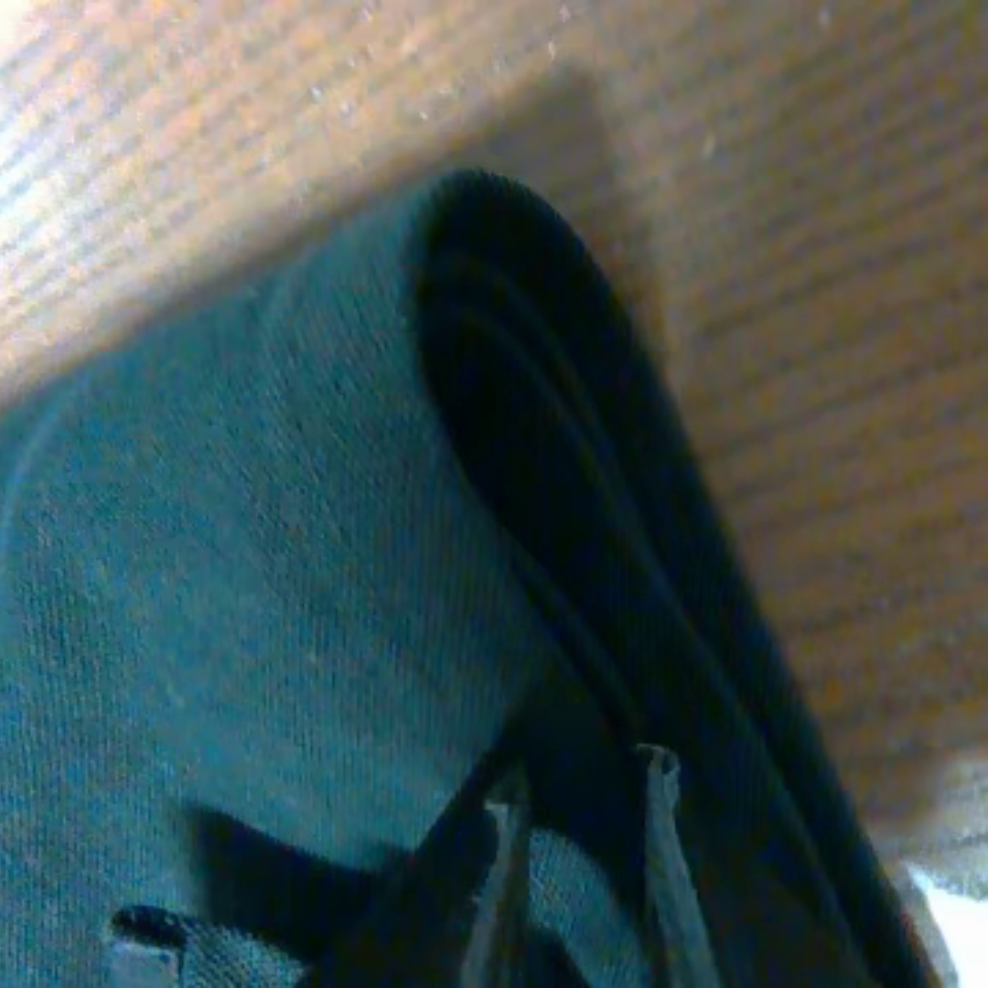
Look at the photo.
sideways offset of the garment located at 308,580 from fingertips (centimeters; use signs: + is right): -2.8
the garment axial distance ahead of gripper (centimeters): 0.8
Gripper-view vertical move to the garment: up
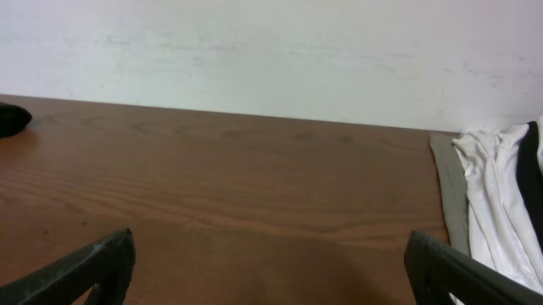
sideways offset of the fabric located at 453,185 from fingertips (centimeters; positive means right): 27.4
the fabric located at 453,185 axial distance ahead of gripper (centimeters): 28.1
